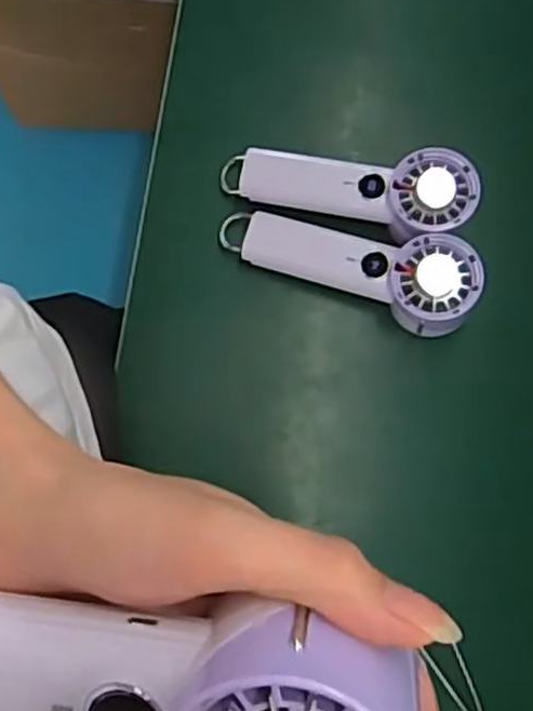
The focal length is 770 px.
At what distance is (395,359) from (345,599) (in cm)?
41.7

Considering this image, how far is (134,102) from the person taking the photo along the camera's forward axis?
1.189m

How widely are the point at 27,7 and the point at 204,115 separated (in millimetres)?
471

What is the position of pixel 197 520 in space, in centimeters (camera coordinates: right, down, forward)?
(-1.8, 4.2, 20.2)

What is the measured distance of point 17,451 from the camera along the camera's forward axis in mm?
224

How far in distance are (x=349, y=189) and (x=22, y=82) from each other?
0.851 m

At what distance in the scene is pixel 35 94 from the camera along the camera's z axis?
126.8cm

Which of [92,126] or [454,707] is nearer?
[454,707]

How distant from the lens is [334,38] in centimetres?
63.7

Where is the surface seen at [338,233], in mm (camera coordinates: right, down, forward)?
(54, -91, 578)

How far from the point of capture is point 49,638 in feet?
0.681

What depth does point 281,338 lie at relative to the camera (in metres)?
0.595

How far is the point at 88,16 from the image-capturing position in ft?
3.084

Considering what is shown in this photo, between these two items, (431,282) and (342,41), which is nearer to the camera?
(431,282)

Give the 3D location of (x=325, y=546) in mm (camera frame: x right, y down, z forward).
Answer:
(15, 48, 199)

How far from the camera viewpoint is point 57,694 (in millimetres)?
207

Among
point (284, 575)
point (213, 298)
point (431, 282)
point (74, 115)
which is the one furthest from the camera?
point (74, 115)

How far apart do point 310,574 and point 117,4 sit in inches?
34.95

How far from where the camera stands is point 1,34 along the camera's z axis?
1.043 m

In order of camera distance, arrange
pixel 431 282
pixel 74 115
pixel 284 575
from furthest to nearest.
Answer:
pixel 74 115 → pixel 431 282 → pixel 284 575

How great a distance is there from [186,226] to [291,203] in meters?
0.085

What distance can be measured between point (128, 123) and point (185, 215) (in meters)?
0.797

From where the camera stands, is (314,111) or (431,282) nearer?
(431,282)
